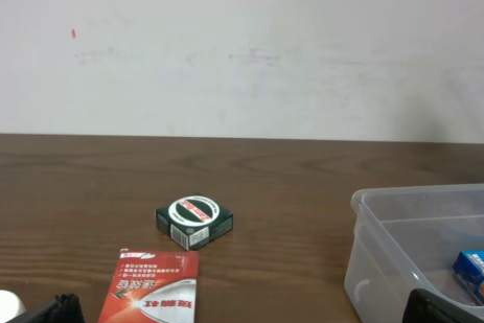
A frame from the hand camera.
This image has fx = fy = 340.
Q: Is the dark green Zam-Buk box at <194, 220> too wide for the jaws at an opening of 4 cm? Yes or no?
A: Yes
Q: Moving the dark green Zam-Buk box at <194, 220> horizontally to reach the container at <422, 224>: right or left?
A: Right
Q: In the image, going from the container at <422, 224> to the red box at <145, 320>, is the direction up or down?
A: Down
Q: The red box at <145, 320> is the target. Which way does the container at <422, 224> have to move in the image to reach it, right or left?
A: Left
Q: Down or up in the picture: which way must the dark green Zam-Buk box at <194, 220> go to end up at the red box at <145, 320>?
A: Down
